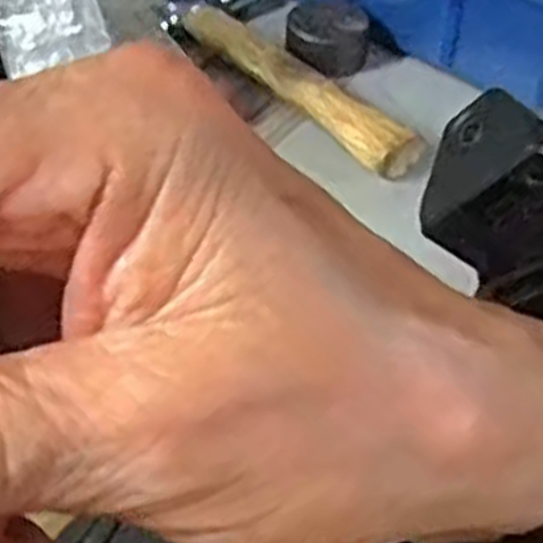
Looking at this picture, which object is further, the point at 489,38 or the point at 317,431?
the point at 489,38

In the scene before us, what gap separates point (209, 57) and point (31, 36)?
10.3 centimetres

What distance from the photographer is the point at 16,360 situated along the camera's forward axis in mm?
135

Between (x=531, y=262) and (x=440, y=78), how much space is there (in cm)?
27.1

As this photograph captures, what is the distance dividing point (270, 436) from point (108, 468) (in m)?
0.020

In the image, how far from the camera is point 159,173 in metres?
0.133

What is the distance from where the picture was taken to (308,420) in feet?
0.447

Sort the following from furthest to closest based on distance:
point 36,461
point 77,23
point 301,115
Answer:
point 301,115 > point 77,23 > point 36,461

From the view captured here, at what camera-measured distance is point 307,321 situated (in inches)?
5.31

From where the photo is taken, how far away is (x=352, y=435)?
0.455 feet

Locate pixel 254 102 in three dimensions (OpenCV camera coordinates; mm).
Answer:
(-8, -74, 446)

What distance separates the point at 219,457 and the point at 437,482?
0.107 ft

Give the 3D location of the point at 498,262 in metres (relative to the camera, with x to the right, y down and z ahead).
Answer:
(0.045, -0.002, 0.203)

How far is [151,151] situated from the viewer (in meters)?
0.132

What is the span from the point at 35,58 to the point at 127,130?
27.2cm

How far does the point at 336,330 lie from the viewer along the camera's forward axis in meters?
0.136

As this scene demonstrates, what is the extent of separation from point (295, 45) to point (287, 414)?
1.122ft

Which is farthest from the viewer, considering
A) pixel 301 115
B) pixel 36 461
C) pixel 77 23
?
pixel 301 115

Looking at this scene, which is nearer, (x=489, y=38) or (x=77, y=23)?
(x=77, y=23)

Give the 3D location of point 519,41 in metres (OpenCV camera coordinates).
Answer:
(0.107, -0.098, 0.428)

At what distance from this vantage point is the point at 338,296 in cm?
13.8

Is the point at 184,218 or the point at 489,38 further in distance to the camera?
the point at 489,38

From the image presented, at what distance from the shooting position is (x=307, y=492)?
13.8 cm
